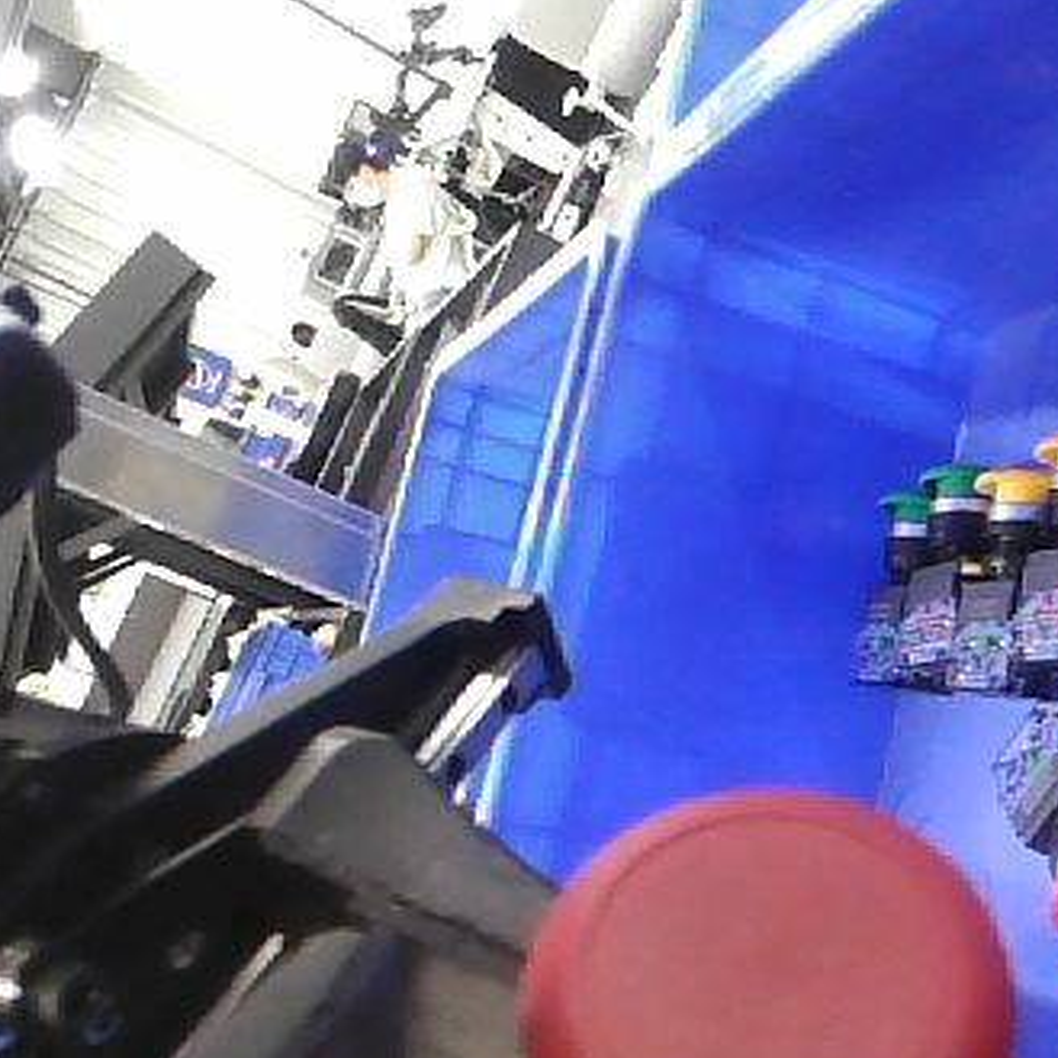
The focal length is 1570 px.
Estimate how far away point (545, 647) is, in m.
0.236
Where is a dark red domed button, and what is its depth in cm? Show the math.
Location: (763, 1004)
Edges: (522, 1016), (1011, 1016)
Size in pixels = 1011 - 522 = 489 px
Physical size ≈ 3.7 cm
Distance from the camera = focal length · physical size / size in pixels = 1570 · 3.7 / 489 = 11.9 cm
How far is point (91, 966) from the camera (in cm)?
17.7
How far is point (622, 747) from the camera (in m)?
0.593
